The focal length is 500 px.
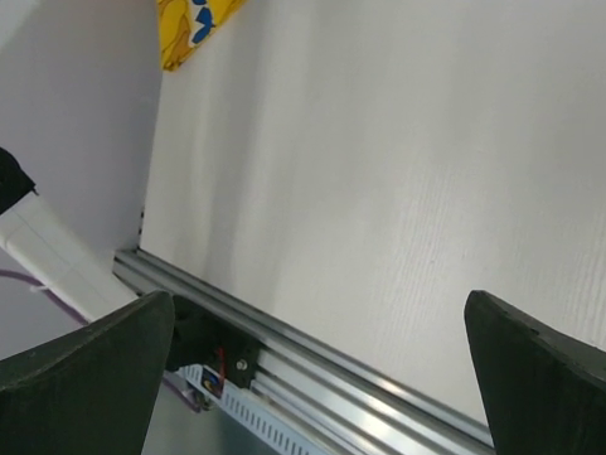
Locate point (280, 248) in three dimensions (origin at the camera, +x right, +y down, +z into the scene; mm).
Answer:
(-27, 26, 614)

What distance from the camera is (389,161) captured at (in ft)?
1.645

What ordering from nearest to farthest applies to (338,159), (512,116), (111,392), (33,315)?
(111,392) → (512,116) → (338,159) → (33,315)

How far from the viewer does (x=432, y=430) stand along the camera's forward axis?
464mm

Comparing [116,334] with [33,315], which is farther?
[33,315]

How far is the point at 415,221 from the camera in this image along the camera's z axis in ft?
1.575

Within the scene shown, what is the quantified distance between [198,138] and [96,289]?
0.288 meters

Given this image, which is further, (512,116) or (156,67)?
(156,67)

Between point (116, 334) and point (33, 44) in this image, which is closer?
point (116, 334)

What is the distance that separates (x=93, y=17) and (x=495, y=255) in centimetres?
70.8

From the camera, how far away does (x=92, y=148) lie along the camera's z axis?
0.834 meters

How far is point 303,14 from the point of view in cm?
59.2

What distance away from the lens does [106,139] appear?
84.7 cm

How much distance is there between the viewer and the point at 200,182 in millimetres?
733

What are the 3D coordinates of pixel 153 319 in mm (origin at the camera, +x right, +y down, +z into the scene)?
(-39, 24, 132)

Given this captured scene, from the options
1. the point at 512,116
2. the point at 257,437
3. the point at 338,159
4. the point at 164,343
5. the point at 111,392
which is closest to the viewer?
the point at 111,392

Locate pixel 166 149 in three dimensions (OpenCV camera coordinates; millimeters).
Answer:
(-216, -125, 801)

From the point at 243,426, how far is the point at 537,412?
61.4 centimetres

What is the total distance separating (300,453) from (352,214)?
29.0cm

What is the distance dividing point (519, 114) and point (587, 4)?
96 mm

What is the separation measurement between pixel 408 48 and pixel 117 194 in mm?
599

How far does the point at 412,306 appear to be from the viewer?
0.482 metres

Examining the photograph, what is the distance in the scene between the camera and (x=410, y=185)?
1.592ft
